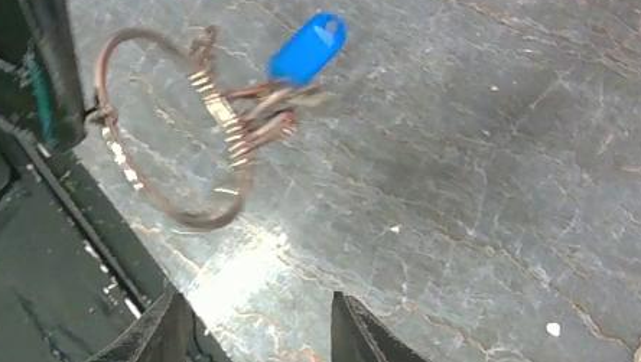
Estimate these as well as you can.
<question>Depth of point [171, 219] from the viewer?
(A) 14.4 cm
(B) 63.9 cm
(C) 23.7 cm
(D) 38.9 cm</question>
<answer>(D)</answer>
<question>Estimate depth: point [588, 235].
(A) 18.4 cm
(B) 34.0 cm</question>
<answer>(B)</answer>
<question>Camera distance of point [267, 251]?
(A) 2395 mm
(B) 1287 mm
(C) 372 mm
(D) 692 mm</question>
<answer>(C)</answer>
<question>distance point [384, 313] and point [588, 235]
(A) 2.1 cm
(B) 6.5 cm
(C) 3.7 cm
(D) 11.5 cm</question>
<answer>(D)</answer>
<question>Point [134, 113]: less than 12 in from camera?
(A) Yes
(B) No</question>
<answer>(B)</answer>
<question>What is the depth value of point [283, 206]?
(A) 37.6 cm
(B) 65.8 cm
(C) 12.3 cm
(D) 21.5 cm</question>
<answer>(A)</answer>
